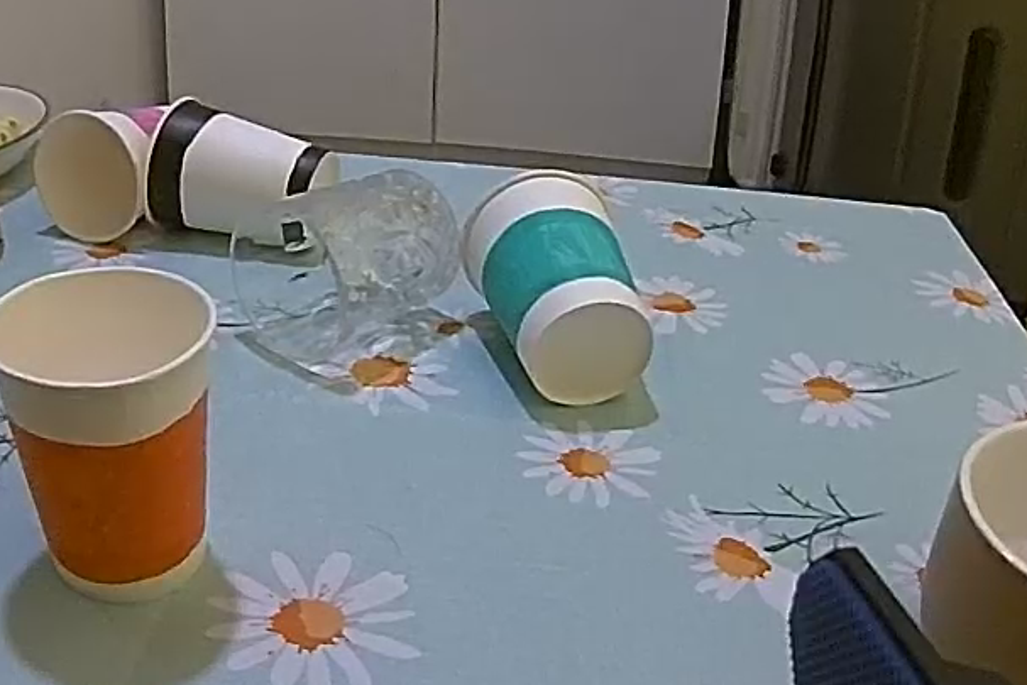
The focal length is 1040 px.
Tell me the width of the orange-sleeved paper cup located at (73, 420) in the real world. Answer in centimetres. 5.8
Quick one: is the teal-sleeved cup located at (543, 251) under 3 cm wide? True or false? False
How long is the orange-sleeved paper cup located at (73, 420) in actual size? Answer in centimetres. 10.7
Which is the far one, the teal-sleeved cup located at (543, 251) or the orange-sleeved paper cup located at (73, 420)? teal-sleeved cup
